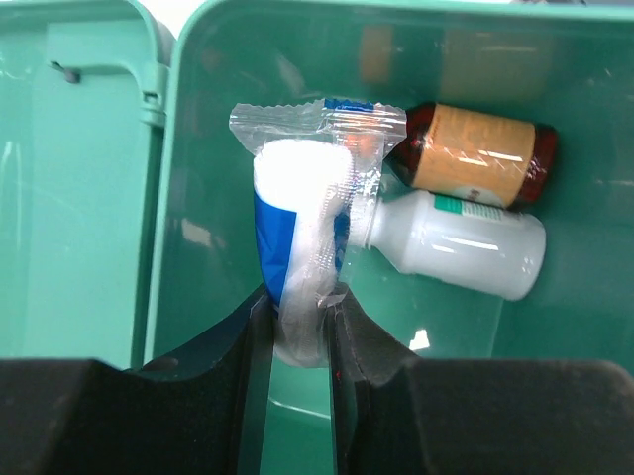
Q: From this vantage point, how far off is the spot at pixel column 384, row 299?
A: Roughly 0.240 metres
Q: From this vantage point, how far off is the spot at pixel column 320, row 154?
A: Roughly 0.103 metres
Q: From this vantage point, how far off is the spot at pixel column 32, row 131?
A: Roughly 0.194 metres
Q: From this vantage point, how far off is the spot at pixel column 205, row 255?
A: Roughly 0.163 metres
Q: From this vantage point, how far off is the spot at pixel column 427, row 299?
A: Roughly 0.235 metres
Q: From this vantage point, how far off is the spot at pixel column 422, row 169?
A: Roughly 0.191 metres
